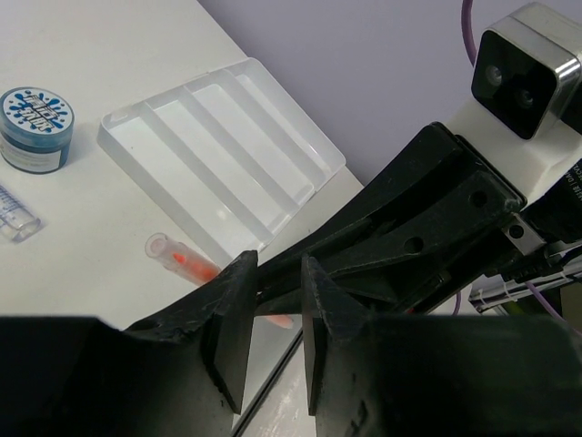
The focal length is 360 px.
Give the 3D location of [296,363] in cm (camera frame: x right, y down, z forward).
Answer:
(0.6, 18.7, 46.9)

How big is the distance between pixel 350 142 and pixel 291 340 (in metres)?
0.45

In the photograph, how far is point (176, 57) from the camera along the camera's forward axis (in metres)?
0.61

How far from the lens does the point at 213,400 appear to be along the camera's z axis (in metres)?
0.08

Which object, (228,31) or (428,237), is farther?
(228,31)

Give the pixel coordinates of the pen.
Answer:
(182, 264)

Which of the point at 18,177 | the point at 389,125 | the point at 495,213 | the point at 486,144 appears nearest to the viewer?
the point at 495,213

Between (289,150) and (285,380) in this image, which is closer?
(285,380)

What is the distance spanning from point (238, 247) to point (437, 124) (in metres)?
0.36

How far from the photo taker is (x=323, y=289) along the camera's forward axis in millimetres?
101

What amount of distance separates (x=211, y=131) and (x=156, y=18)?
258mm

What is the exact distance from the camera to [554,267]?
10.57 inches

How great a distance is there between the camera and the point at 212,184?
52.0 centimetres

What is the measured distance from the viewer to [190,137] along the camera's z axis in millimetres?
540

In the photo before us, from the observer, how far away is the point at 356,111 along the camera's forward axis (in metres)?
0.72

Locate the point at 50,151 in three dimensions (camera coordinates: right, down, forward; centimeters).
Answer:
(-25.4, -7.4, 37.3)

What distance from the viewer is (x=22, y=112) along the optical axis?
349mm
